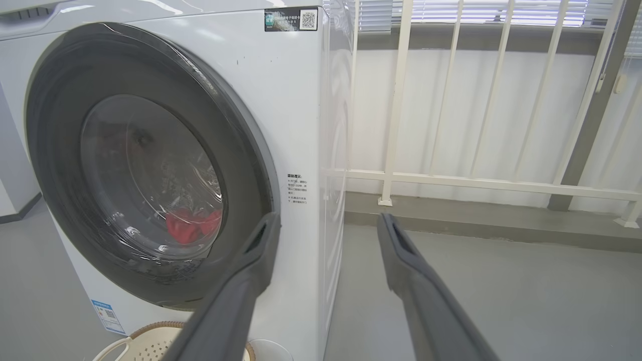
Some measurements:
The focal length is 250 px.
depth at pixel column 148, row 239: 48 centimetres
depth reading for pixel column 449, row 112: 104 centimetres
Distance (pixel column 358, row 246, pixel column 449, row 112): 69 centimetres
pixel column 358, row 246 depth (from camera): 94 centimetres
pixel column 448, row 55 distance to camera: 97 centimetres
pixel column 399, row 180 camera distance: 109 centimetres
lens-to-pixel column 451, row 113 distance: 104 centimetres
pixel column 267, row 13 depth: 28 centimetres
